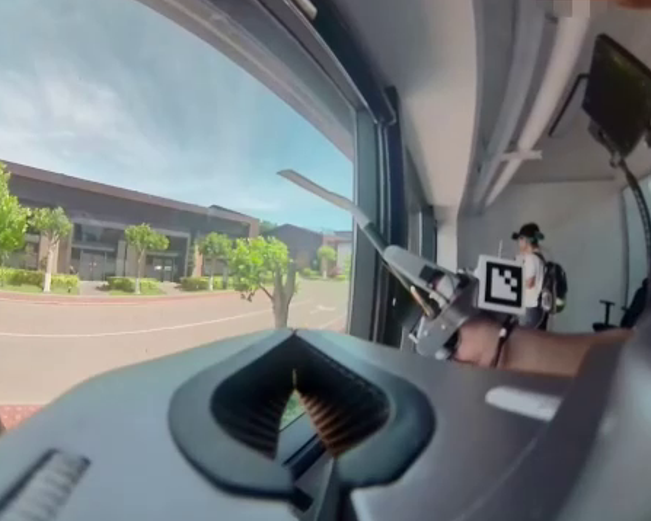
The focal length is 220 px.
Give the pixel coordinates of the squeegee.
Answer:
(332, 200)

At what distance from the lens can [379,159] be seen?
1.781ft

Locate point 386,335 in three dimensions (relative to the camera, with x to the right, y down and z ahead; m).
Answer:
(0.152, 0.186, 0.545)

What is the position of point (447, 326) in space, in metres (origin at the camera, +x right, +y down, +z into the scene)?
(0.153, 0.084, 0.266)

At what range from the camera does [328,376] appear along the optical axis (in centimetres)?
8.9

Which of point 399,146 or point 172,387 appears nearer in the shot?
point 172,387

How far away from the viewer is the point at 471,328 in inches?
9.95

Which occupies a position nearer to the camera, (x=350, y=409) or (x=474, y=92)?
(x=350, y=409)

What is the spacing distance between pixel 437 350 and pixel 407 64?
1.967 feet

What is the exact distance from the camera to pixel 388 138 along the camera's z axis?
53.9cm

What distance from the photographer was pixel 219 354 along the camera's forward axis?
0.260ft

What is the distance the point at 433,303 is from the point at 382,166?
389 millimetres

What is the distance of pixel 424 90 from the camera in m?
0.49

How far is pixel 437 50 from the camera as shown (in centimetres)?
35.1

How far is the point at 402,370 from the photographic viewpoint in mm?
78

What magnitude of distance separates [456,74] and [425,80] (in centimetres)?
8.2

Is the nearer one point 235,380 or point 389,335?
point 235,380
